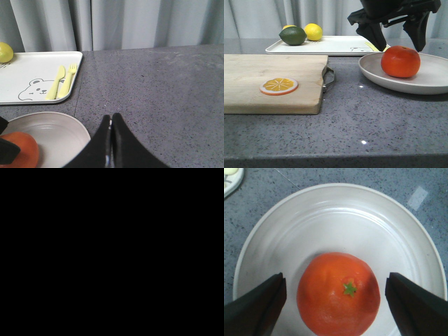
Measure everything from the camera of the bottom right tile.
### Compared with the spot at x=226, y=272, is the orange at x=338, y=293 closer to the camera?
Yes

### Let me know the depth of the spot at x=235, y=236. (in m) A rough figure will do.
0.18 m

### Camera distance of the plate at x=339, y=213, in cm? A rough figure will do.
20 cm

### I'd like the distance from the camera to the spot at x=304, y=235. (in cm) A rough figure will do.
19 cm

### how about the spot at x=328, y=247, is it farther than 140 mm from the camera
Yes

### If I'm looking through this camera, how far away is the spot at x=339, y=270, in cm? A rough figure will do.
13 cm

